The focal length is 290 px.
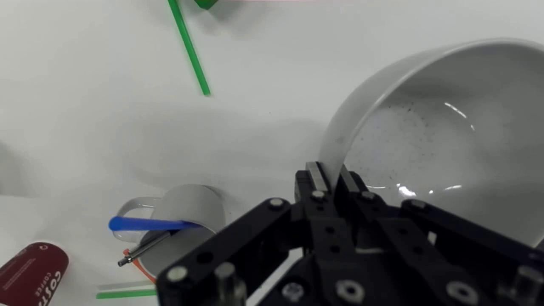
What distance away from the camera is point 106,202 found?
38.2cm

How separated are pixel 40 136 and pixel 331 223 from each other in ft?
1.228

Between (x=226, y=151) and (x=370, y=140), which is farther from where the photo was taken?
(x=226, y=151)

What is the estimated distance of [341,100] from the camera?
1.167 feet

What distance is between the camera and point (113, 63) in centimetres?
31.4

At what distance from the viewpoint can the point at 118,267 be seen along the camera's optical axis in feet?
1.401

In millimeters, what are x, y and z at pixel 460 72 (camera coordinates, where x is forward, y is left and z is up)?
(173, -114, 48)

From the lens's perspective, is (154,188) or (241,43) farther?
(154,188)

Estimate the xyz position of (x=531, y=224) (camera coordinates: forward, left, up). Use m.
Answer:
(0.177, -0.160, -0.044)

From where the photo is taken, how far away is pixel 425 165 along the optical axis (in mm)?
222

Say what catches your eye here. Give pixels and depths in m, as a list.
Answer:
- blue straw (148,225): 0.203 m
- shiny white mug (187,206): 0.314 m
- metallic pen (146,247): 0.297 m

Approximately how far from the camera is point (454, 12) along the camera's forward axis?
0.327 meters

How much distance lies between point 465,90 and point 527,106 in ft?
0.107

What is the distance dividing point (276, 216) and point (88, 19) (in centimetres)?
30.5

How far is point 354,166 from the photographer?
220 mm

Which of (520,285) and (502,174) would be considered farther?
(502,174)

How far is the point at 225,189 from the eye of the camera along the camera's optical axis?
390mm

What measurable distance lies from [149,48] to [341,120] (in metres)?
0.247
